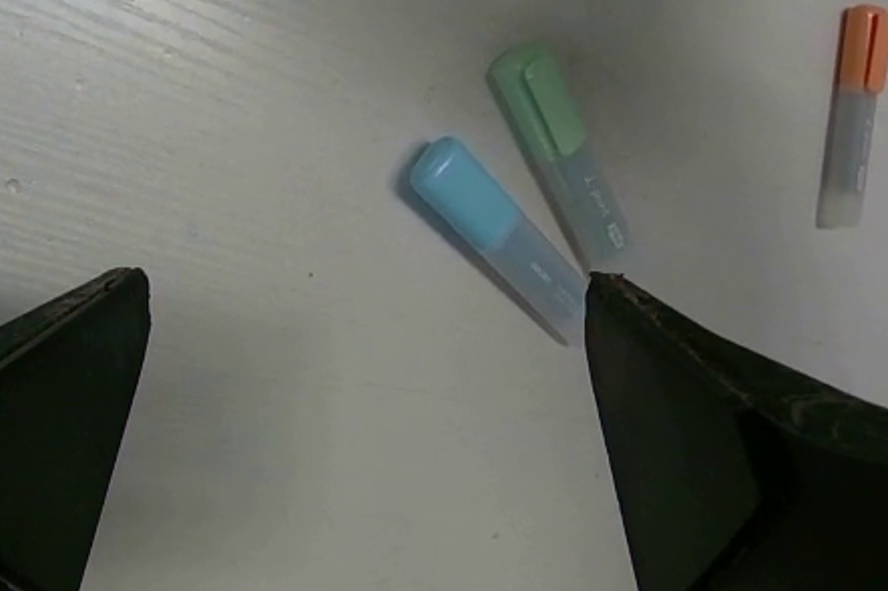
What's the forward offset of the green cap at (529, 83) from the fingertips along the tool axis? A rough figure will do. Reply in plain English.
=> About 138mm, forward only.
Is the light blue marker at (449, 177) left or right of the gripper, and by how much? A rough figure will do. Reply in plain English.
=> 25mm right.
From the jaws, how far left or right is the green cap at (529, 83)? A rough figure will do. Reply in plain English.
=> Looks like 56mm right.
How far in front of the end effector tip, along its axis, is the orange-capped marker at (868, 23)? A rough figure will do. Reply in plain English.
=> 249mm or so.
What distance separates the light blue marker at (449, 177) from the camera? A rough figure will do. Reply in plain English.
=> Depth: 278mm.
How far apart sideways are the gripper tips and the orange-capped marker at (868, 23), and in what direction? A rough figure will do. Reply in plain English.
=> Estimate: 252mm right.
